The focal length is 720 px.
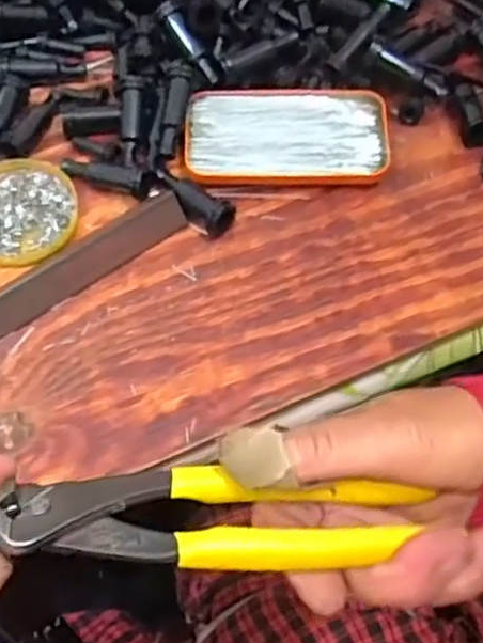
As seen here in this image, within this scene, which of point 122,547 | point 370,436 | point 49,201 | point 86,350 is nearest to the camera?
point 122,547

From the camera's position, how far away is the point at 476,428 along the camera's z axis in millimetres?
265

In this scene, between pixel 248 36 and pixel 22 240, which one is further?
pixel 248 36

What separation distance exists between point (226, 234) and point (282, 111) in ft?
0.350

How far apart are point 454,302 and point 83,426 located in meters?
0.258

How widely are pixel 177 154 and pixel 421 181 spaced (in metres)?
0.178

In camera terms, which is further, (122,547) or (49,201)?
(49,201)

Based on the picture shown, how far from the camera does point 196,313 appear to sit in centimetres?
49.1

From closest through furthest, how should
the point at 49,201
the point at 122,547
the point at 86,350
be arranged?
the point at 122,547
the point at 86,350
the point at 49,201

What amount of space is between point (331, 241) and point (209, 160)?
106 millimetres

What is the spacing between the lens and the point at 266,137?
0.539 metres

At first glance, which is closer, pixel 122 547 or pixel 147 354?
pixel 122 547

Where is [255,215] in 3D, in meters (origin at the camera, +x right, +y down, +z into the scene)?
(0.010, -0.076, 0.527)

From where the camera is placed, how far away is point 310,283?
1.652 ft

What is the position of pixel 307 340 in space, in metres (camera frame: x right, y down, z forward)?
(0.043, 0.013, 0.480)

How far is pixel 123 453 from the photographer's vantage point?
440 millimetres

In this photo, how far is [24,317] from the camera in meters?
0.478

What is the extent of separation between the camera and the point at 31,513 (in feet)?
0.764

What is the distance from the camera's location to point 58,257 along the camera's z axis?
48.4 cm

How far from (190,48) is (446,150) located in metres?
0.203

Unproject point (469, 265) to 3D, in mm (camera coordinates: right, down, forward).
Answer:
(155, -37, 507)

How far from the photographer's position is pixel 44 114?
0.541 metres
